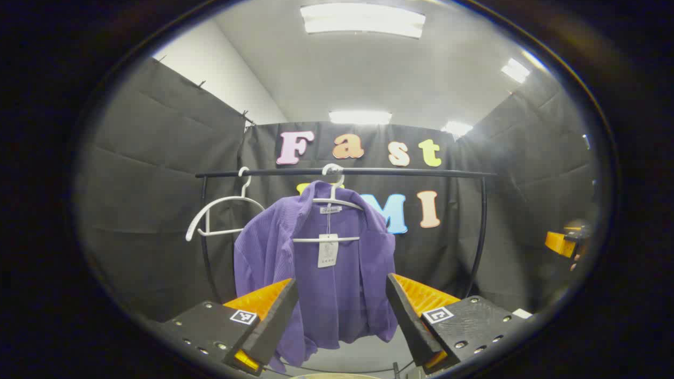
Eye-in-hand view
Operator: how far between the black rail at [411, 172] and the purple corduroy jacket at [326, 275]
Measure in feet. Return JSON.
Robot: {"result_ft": 1.2}
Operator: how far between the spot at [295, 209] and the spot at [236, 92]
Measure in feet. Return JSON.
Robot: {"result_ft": 7.6}
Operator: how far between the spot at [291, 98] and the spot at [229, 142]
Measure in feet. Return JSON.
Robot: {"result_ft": 7.5}
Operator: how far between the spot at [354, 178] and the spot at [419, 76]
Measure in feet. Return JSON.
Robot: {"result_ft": 8.0}
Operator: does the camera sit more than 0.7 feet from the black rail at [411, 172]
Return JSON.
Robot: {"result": true}
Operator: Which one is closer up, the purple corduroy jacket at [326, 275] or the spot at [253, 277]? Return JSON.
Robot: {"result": "spot at [253, 277]"}
